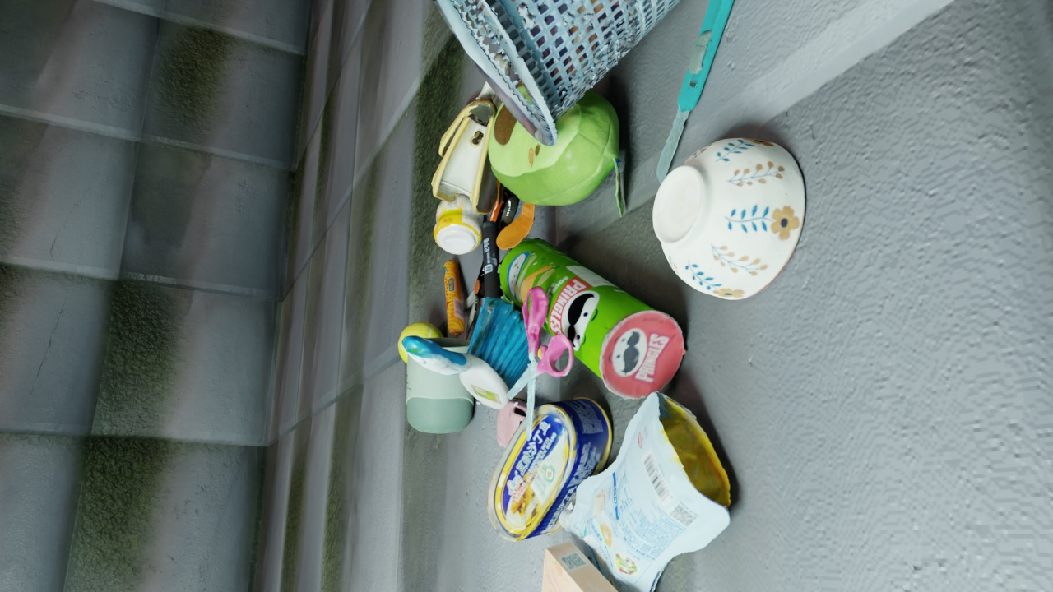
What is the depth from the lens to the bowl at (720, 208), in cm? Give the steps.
Edge pixels: (729, 137), (729, 300)
Physical size parallel to the image plane: about 11.2 cm
Apparent size = 300 - 137 = 163 px
Focal length: about 750 px
Depth = focal length * physical size / apparent size = 750 * 11.2 / 163 = 51.5 cm
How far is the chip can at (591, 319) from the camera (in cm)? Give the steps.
Edge pixels: (499, 266), (676, 372)
Physical size parallel to the image plane: about 18.1 cm
Apparent size = sqrt((676 - 499)^2 + (372 - 266)^2) = 206 px
Depth = focal length * physical size / apparent size = 750 * 18.1 / 206 = 65.9 cm
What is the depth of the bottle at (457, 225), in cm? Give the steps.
Edge pixels: (459, 196), (459, 255)
Physical size parallel to the image plane: about 7.8 cm
Apparent size = 255 - 196 = 59 px
Depth = focal length * physical size / apparent size = 750 * 7.8 / 59 = 99.2 cm
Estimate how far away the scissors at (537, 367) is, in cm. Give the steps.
Edge pixels: (548, 298), (526, 433)
Physical size parallel to the image plane: about 11.5 cm
Apparent size = sqrt((548 - 526)^2 + (433 - 298)^2) = 137 px
Depth = focal length * physical size / apparent size = 750 * 11.5 / 137 = 63.0 cm
